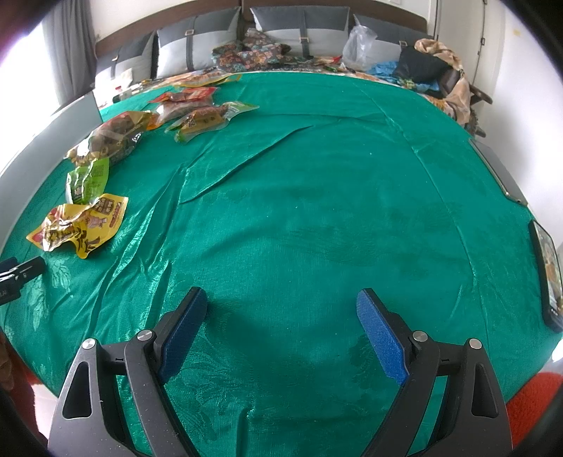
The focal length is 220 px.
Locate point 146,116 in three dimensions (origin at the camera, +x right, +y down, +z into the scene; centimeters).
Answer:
(-19.9, -17.4, 24.8)

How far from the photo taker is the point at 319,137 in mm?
233

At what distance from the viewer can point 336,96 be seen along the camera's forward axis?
34.2cm

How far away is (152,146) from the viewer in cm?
24.4

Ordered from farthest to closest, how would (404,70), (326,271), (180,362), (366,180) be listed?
(404,70) → (366,180) → (326,271) → (180,362)

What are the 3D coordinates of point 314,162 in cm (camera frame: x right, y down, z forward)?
(3.4, -6.8, 20.2)

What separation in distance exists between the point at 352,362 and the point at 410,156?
0.770ft

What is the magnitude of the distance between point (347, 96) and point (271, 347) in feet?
1.397

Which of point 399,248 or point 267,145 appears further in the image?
point 267,145

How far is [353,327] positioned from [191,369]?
0.095 meters

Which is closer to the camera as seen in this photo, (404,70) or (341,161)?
(341,161)

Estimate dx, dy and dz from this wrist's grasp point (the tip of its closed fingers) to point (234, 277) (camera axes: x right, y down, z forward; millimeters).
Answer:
(-29, -8, 3)

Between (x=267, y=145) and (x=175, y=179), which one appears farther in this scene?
(x=267, y=145)

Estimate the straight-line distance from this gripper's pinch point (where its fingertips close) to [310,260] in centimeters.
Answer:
2.8

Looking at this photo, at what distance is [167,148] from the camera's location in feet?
0.770

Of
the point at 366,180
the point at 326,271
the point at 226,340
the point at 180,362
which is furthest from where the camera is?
the point at 366,180

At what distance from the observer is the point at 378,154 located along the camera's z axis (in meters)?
0.215

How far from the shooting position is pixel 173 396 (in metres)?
0.085

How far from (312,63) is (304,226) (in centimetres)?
107.8

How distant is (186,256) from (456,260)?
0.680ft

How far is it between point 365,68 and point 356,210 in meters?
1.273

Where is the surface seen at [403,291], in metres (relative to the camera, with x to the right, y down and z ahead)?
(0.081, 0.039, 0.121)

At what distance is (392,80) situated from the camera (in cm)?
81.4

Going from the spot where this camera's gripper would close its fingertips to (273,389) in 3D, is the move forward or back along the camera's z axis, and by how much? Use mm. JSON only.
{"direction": "back", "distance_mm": 38}

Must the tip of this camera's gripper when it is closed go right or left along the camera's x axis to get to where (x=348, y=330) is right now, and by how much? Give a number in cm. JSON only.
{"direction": "right", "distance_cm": 3.9}

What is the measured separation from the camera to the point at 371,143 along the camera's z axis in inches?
9.04

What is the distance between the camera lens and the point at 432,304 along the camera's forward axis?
11.3 centimetres
